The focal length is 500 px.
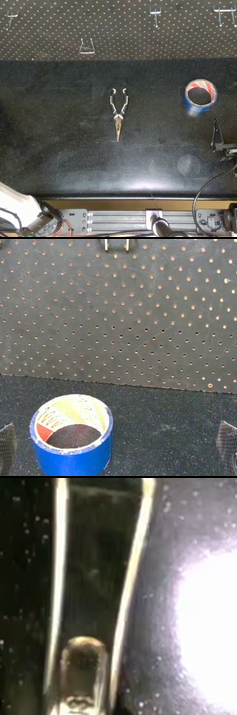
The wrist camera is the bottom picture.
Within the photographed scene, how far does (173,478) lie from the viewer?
0.088 meters

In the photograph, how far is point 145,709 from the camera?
0.336ft

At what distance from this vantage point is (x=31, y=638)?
0.094m

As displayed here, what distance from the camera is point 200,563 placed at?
9.4 cm

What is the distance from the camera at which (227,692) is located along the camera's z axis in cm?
10.3

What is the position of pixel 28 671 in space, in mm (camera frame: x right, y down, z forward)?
(-17, 14, 96)

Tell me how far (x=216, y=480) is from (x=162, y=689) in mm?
41

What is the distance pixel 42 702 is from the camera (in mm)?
96

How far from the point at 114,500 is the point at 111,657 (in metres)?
0.029

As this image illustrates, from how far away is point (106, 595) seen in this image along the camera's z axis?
90mm

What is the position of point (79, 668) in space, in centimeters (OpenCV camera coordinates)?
(-0.7, 1.3, 9.3)

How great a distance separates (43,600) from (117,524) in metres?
0.020

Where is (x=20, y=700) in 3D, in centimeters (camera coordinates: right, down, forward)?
(-1.9, 2.0, 9.8)

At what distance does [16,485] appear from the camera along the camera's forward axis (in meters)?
0.084

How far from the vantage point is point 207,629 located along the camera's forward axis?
98 millimetres

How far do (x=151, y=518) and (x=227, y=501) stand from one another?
1.4 cm

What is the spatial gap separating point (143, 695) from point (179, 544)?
0.031m
